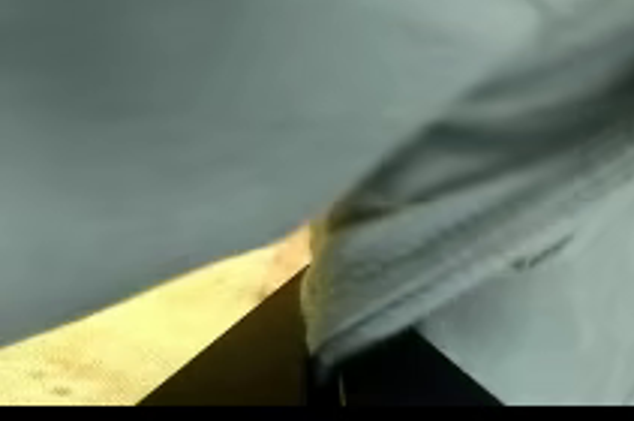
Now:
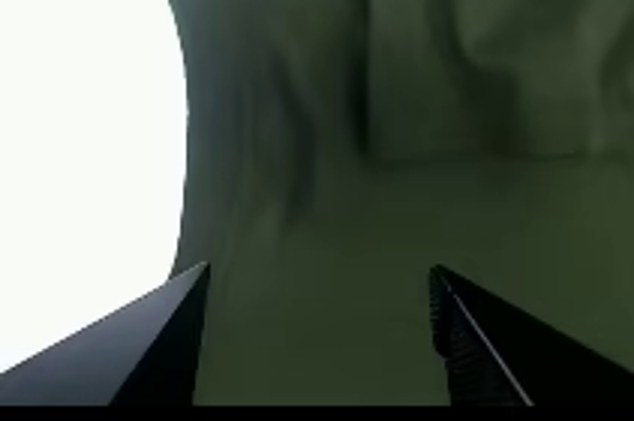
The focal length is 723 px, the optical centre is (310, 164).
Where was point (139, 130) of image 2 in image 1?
out of view
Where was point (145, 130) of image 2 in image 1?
out of view
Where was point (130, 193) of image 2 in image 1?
out of view
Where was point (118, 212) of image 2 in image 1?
out of view
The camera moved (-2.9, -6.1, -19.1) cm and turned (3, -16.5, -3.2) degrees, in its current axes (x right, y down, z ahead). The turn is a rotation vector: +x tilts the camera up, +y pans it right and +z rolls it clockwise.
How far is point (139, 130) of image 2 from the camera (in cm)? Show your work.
In image 1: out of view, so can't triangulate
Depth by eye: about 29.0 cm
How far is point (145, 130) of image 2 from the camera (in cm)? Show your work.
In image 1: out of view, so can't triangulate
Depth by eye: about 29.0 cm
